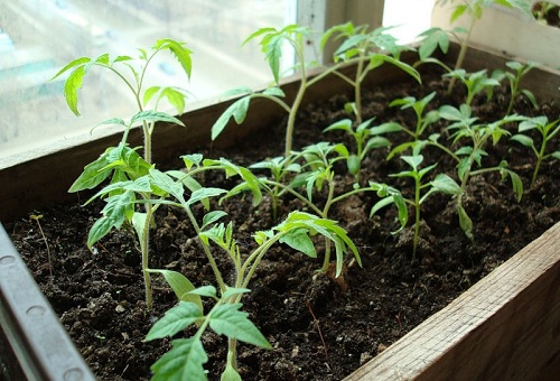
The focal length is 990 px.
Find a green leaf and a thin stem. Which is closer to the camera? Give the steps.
Green leaf: at (236, 325), depth ≈ 49.7 cm
Thin stem: at (146, 254), depth ≈ 62.5 cm
Compare the depths: 49.7 < 62.5
Closer to the camera: green leaf
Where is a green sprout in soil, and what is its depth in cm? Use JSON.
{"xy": [124, 155], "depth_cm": 59.7}
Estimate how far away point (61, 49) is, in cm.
77.3
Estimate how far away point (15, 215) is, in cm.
71.5
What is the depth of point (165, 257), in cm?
69.3
